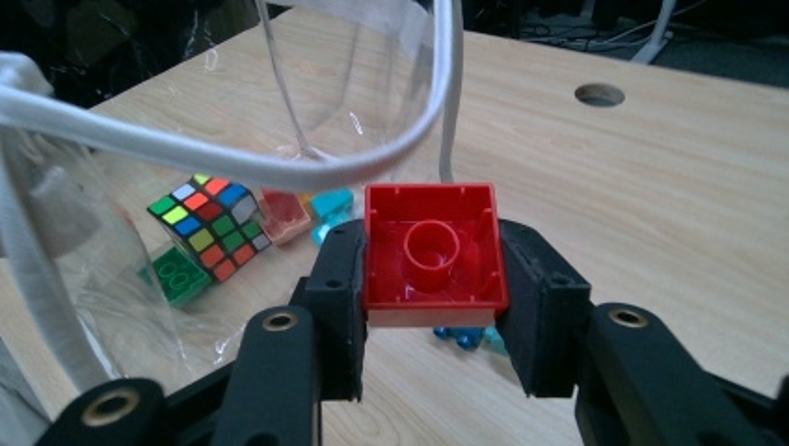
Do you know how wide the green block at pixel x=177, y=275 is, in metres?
approx. 0.026 metres
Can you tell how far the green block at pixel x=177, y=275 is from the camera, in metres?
approx. 0.286 metres
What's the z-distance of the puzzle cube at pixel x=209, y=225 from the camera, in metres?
approx. 0.276 metres
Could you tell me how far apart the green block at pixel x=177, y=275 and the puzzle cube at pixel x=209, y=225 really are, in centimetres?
approx. 4.6 centimetres
